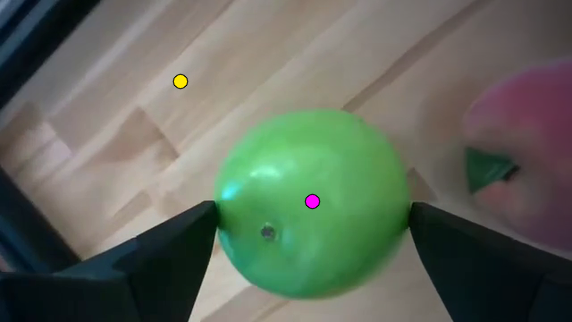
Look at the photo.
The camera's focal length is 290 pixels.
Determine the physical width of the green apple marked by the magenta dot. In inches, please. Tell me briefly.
roughly 2.7 inches
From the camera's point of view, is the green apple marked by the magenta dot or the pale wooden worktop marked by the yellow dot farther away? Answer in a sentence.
I'd go with the pale wooden worktop.
